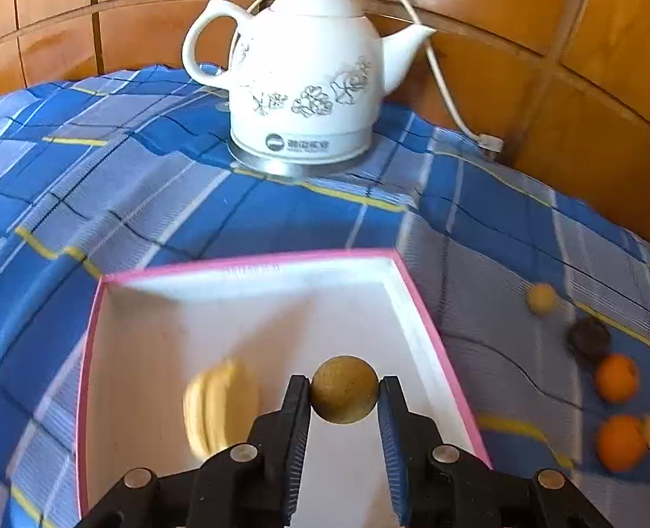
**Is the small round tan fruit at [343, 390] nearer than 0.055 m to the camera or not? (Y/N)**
N

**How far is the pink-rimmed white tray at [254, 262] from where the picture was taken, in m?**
That's 0.204 m.

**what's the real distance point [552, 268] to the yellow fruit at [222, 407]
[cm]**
approx 30.4 cm

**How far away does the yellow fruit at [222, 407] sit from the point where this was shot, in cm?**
14.2 cm.

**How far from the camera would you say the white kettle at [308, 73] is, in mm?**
The white kettle at [308, 73] sits about 253 mm away.

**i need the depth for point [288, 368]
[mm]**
187 mm.

